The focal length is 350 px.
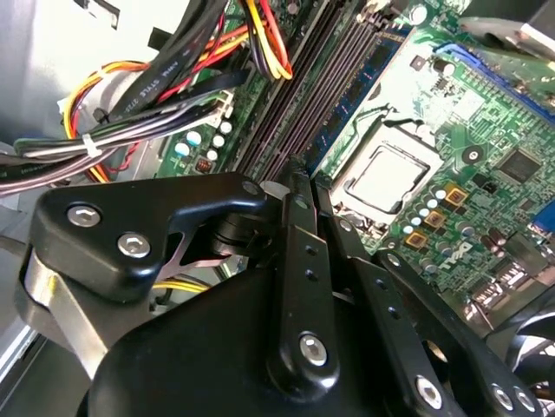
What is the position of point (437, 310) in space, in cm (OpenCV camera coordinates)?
(4.8, 3.1, 10.1)

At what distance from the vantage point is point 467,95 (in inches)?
7.01

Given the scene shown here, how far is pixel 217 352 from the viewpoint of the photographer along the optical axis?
0.203ft

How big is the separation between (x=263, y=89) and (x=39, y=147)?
0.101 metres

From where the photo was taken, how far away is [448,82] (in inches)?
6.87

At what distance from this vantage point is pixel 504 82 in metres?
0.163

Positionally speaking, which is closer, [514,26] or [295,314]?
[295,314]

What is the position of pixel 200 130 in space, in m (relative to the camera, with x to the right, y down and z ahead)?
(-0.040, -0.040, 0.183)

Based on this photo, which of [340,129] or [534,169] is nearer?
[340,129]

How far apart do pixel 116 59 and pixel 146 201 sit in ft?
0.457

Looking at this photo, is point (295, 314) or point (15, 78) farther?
point (15, 78)

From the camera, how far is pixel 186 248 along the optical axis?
99 millimetres

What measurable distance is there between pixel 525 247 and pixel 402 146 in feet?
0.378

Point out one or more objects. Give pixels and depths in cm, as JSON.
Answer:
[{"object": "processor socket", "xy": [386, 178], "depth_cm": 19.8}]

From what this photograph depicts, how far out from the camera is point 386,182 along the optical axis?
200mm

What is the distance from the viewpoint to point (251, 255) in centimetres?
11.1

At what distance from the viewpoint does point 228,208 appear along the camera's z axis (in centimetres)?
10.3

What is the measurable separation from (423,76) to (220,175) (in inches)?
4.87
